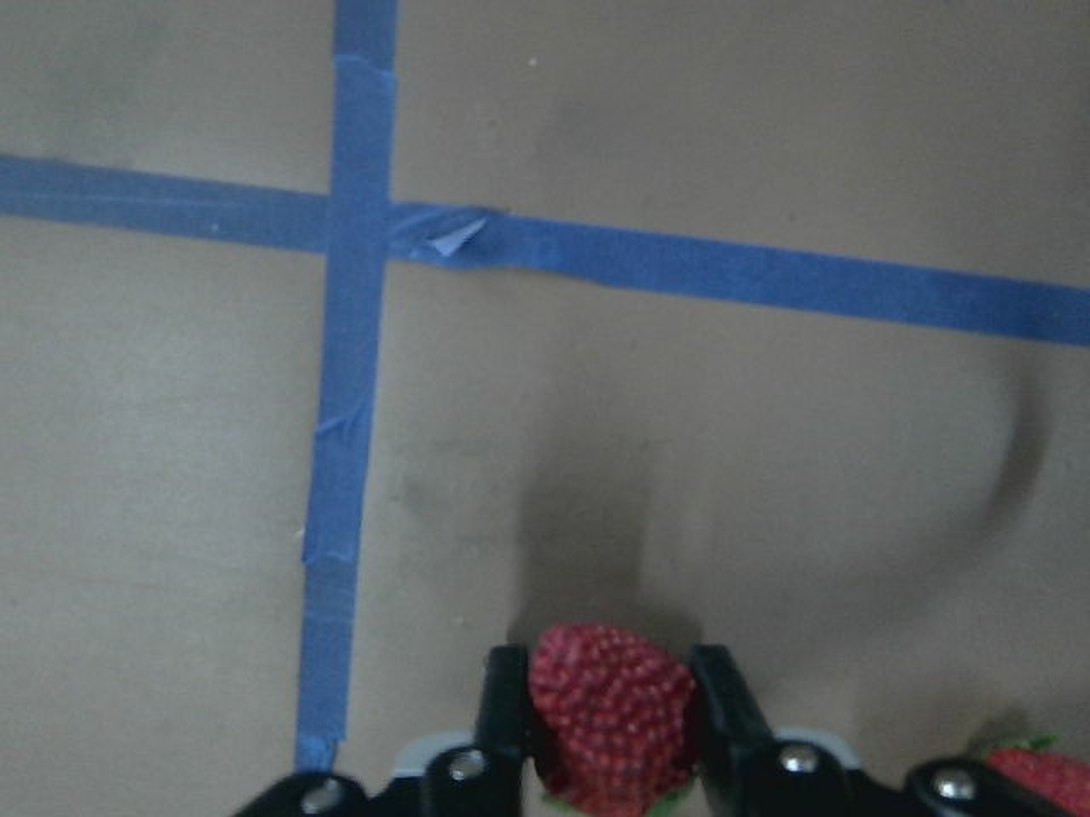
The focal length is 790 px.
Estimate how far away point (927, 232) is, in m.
0.14
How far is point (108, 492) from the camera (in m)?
0.15
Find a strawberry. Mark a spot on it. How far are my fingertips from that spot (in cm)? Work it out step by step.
Where the fingertips would meet: at (607, 695), depth ≈ 16.0 cm
Strawberry: at (610, 697), depth ≈ 13.3 cm
Forward = object depth - fingertip depth = 13.3 - 16.0 = -2.7 cm
Right of the fingertips ≈ -0.2 cm
Down from the fingertips ≈ -1.0 cm
Distance = √(forward² + right² + down²) = √((-2.7)² + (-0.2)² + (-1.0)²) = 2.9 cm
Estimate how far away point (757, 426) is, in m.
0.14
